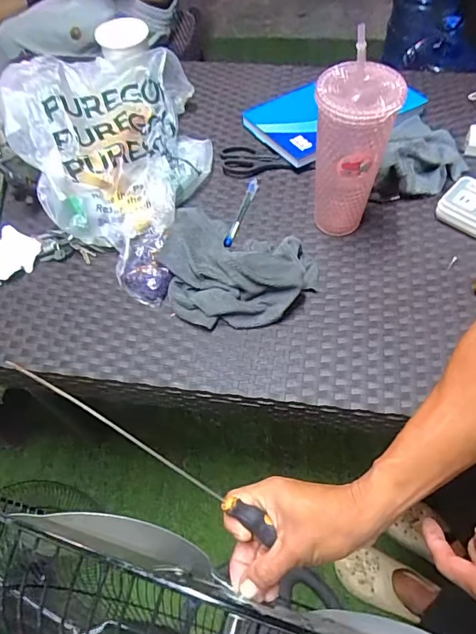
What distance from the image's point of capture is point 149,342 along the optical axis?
607 mm

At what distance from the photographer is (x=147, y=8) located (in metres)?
1.365

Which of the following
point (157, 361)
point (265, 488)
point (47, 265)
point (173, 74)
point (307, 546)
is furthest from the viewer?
point (173, 74)

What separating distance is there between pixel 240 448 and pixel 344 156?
87.7 cm

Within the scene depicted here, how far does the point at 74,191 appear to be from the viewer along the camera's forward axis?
68.5 centimetres

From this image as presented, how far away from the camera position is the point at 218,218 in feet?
2.352

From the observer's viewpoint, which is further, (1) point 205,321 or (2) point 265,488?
(1) point 205,321

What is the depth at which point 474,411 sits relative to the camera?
32.7 centimetres

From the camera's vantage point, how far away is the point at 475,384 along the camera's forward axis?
32.9cm

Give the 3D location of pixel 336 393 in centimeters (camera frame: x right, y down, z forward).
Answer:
(12.2, 9.4, 54.9)

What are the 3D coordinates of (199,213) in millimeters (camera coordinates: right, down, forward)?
(-59, -159, 714)

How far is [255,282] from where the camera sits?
591 mm

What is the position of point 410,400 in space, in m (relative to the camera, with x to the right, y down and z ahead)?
(0.208, 0.102, 0.537)

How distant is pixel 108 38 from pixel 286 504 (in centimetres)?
80.1

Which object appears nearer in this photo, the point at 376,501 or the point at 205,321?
the point at 376,501

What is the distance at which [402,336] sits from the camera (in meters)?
0.591

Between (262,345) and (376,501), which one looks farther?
(262,345)

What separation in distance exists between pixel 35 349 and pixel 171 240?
0.775ft

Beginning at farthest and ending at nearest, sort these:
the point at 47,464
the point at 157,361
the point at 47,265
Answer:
1. the point at 47,464
2. the point at 47,265
3. the point at 157,361

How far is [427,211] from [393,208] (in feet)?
0.167

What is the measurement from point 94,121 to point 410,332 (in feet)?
1.865

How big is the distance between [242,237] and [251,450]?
0.715 meters

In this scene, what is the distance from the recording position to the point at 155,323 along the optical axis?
24.54 inches
